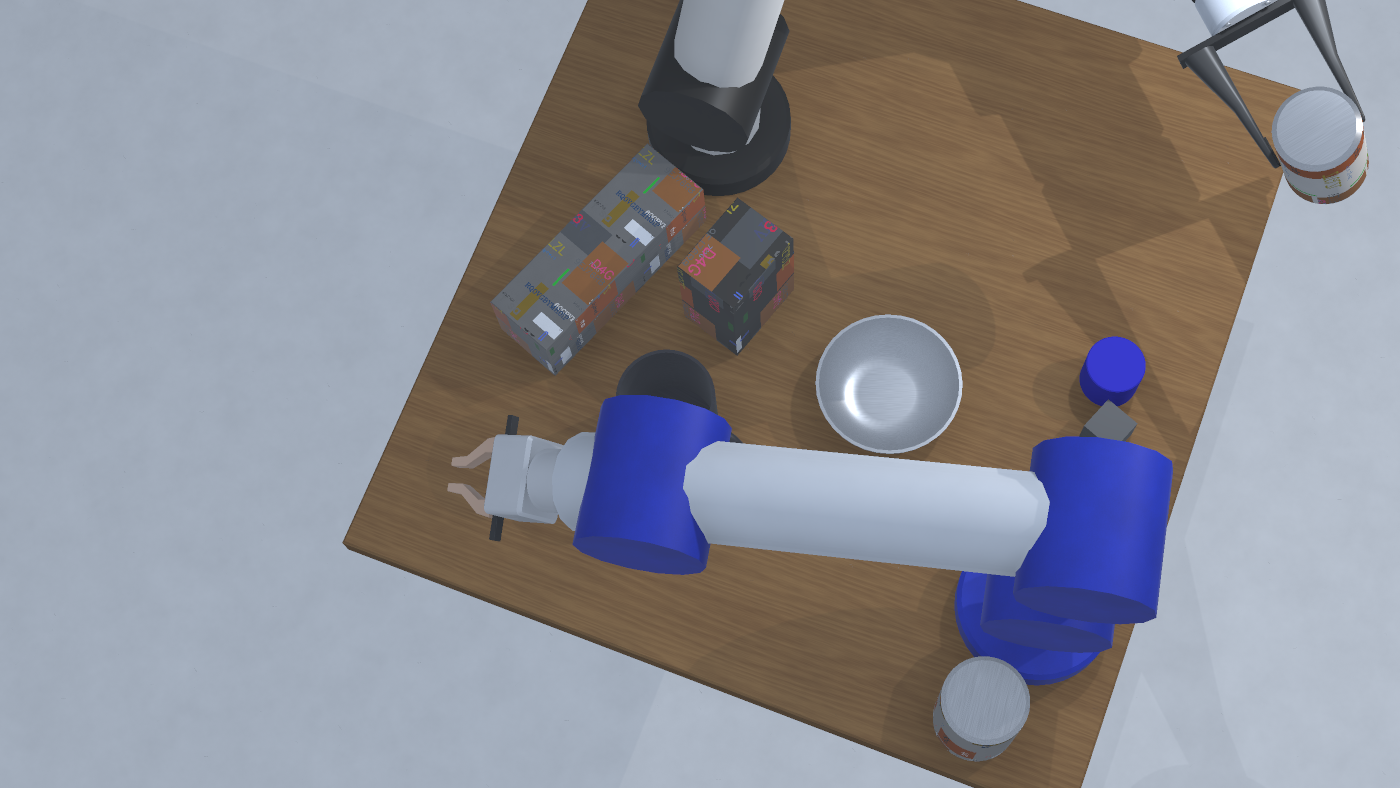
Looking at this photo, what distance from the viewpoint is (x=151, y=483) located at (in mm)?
2796

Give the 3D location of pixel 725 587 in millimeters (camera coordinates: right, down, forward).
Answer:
(23, 175, 1791)

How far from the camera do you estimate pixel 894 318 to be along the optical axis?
5.992 ft

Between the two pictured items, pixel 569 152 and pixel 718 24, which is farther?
pixel 569 152

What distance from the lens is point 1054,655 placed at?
5.653 ft

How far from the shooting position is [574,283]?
1810 millimetres

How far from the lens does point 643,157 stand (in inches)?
72.68

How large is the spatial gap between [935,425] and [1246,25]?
0.456 metres

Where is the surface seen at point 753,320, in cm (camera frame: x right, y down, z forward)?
(4.9, -6.8, 182.4)

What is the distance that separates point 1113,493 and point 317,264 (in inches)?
66.88

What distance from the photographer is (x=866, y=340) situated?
184.3 cm

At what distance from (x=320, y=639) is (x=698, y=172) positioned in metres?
1.125

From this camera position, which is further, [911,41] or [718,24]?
[911,41]

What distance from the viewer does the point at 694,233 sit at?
190.0cm

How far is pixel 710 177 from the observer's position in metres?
1.879

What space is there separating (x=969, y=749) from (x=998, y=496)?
0.298 metres

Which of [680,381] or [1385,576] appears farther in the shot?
[1385,576]

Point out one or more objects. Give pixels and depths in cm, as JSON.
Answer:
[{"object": "can", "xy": [1321, 144], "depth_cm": 149.2}, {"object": "block", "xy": [1109, 424], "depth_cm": 178.6}]
